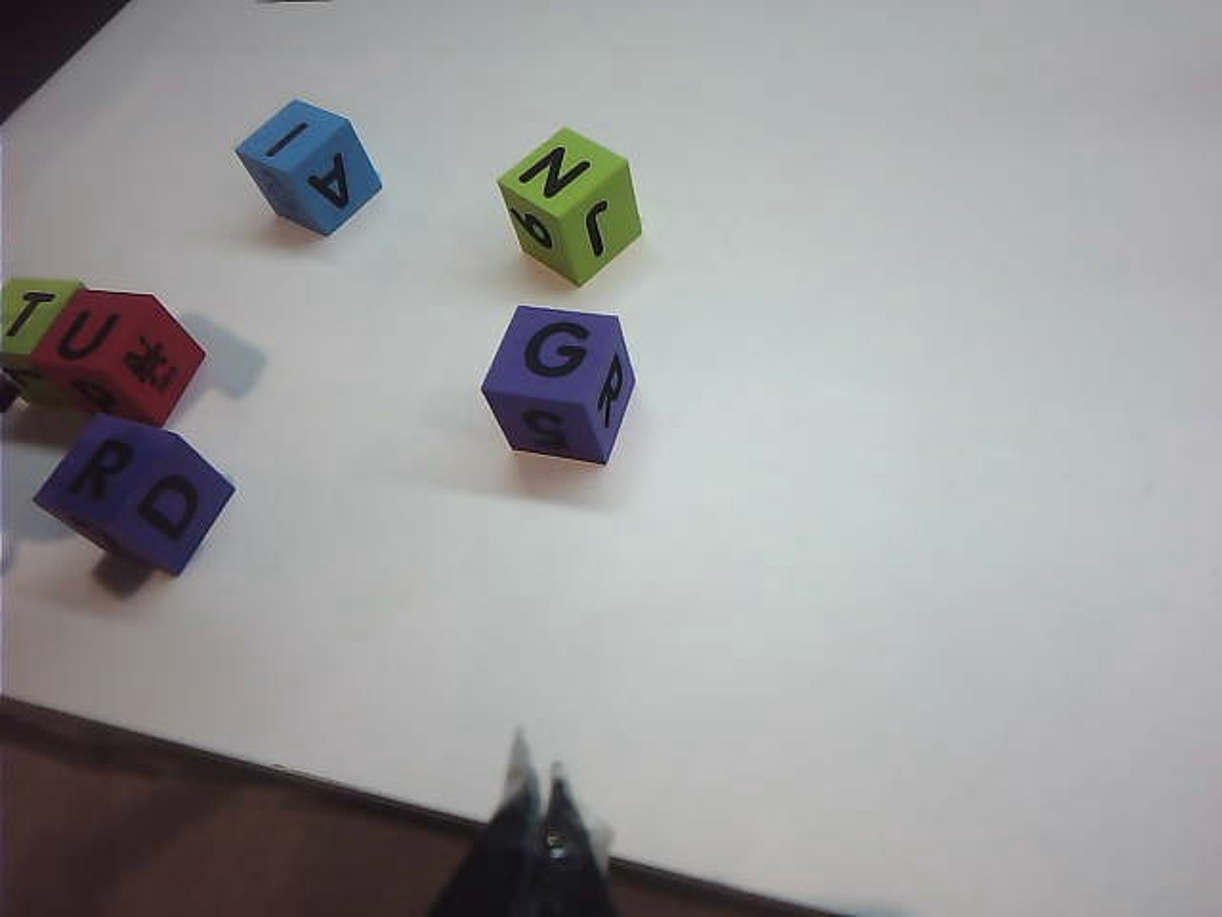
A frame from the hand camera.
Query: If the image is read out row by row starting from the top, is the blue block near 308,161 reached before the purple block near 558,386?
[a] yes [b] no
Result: a
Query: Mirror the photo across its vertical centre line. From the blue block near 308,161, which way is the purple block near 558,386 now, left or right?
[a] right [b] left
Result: b
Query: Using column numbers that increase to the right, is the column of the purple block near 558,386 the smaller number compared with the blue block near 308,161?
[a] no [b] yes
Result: a
